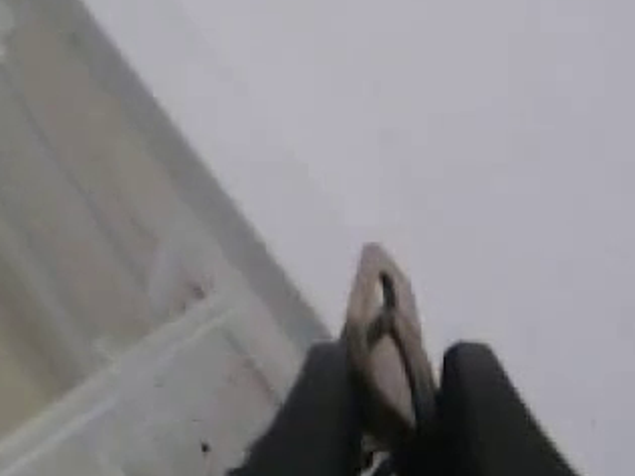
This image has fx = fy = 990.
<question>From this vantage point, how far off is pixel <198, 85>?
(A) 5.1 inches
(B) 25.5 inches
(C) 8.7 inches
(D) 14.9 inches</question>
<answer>(C) 8.7 inches</answer>
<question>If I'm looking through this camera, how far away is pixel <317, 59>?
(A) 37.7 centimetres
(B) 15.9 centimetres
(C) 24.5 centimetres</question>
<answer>(C) 24.5 centimetres</answer>
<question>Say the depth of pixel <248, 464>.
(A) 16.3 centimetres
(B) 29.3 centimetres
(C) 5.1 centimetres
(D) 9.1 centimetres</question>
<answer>(D) 9.1 centimetres</answer>
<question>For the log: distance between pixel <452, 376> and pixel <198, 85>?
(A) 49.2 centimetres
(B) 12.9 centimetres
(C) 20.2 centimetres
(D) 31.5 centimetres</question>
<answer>(B) 12.9 centimetres</answer>
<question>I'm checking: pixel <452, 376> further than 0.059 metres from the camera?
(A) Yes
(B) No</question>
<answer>(A) Yes</answer>
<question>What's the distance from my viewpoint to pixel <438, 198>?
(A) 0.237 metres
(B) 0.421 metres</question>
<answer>(A) 0.237 metres</answer>
